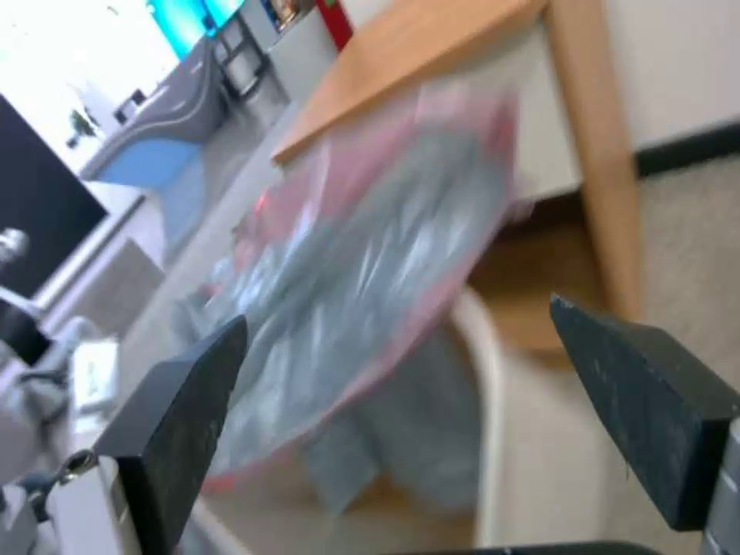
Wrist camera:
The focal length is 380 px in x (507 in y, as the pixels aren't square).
Straight-line distance, the spot at pixel column 635, row 289 to the spot at pixel column 28, row 136? Use inches. Answer in JSON. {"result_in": 268.6}
depth of the spot at pixel column 45, row 159
Use inches. Answer in JSON. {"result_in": 200.4}
From where this photo was taken, how far away is the spot at pixel column 718, row 230? Use inches. Answer in JSON. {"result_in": 22.8}
camera distance: the spot at pixel column 28, row 136 less than the spot at pixel column 635, row 289? Answer in JSON. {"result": false}
Camera-to-spot at pixel column 616, row 193 range? Use inches. Answer in JSON. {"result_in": 19.0}
Quick one: depth of the spot at pixel column 590, row 45? Use inches. Answer in JSON. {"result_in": 17.2}
